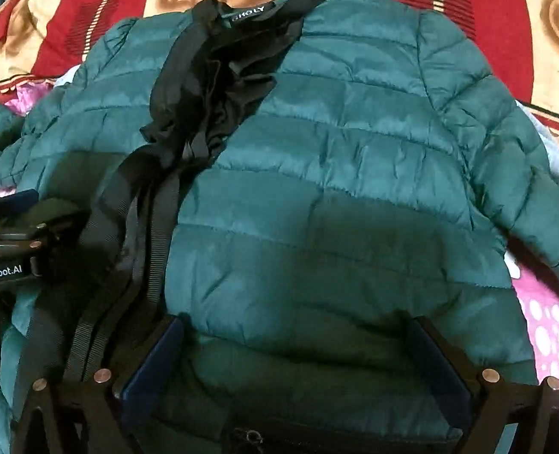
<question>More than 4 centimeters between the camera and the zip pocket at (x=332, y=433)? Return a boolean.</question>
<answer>true</answer>
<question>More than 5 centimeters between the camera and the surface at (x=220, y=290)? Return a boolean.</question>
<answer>true</answer>
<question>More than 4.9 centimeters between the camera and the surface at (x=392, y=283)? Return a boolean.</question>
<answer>true</answer>
